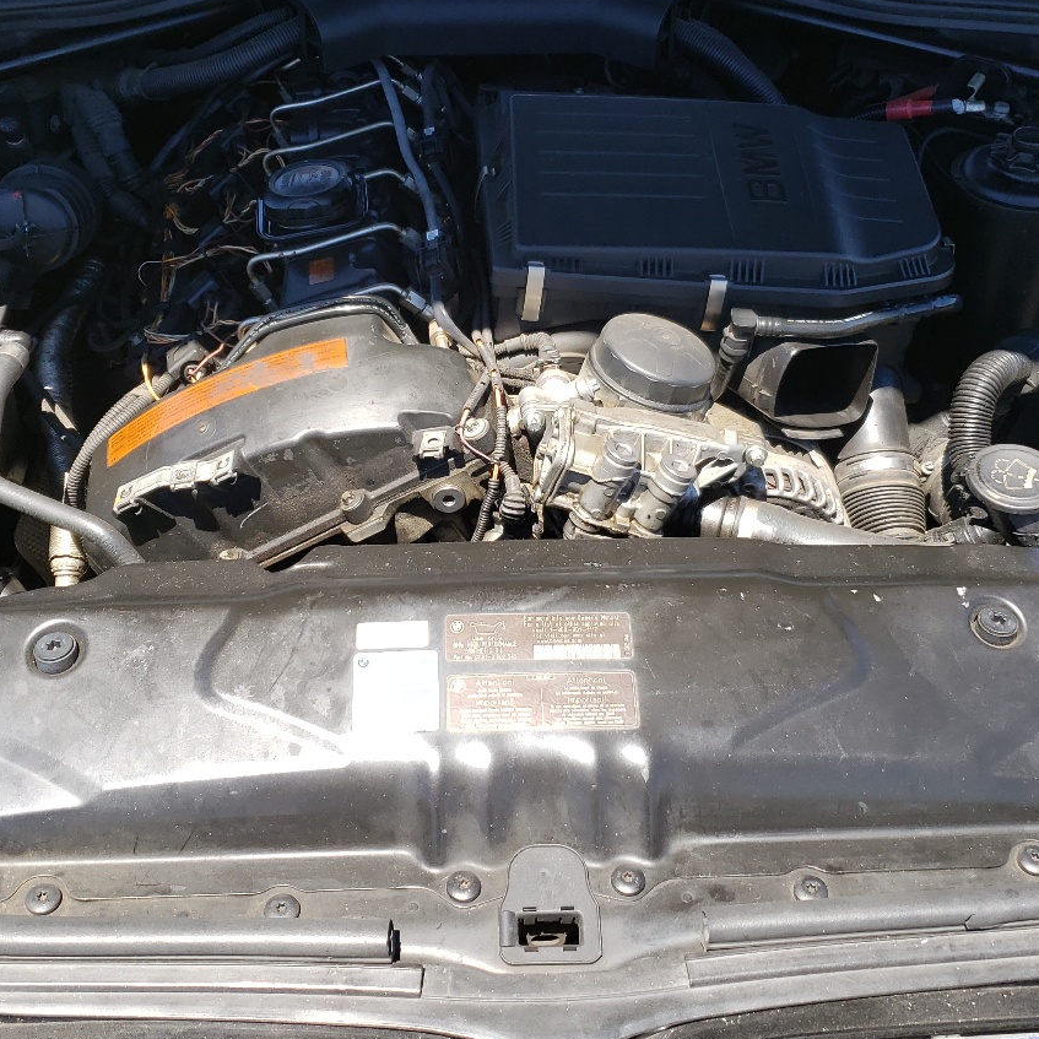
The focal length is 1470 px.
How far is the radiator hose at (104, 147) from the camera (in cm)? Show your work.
Edges: (85, 84), (135, 225)
Real span ~ 14.3 cm
Span in the image = sqrt((135 - 85)**2 + (225 - 84)**2) = 150 px
Depth = focal length * real span / span in the image = 1470 * 14.3 / 150 = 140.1 cm
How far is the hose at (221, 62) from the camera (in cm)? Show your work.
Edges: (115, 97), (304, 34)
Real span ~ 17.7 cm
Span in the image = sqrt((304 - 115)**2 + (97 - 34)**2) = 199 px
Depth = focal length * real span / span in the image = 1470 * 17.7 / 199 = 130.7 cm
